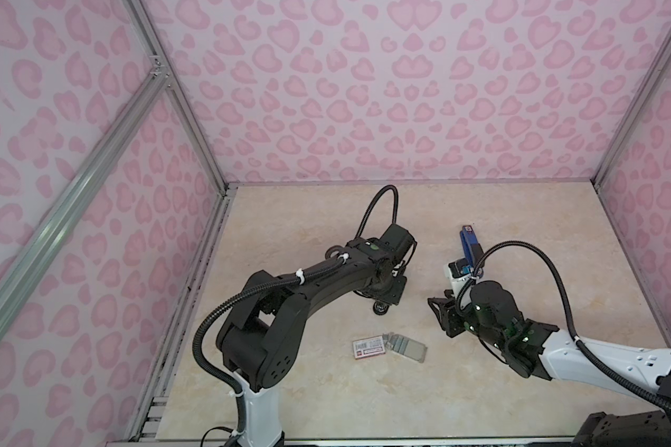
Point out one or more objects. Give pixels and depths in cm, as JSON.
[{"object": "silver staple strips tray", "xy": [405, 346], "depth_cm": 90.0}]
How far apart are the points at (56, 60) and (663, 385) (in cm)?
101.6
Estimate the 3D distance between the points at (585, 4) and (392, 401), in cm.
96.1
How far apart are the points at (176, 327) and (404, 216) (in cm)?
65.7
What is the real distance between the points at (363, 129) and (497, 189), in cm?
45.3
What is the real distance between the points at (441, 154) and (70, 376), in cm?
98.7
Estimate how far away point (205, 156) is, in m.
1.15
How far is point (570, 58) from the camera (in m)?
0.97
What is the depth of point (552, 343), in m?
0.61
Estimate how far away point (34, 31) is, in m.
0.63
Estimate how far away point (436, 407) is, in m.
0.82
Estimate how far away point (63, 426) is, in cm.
68.2
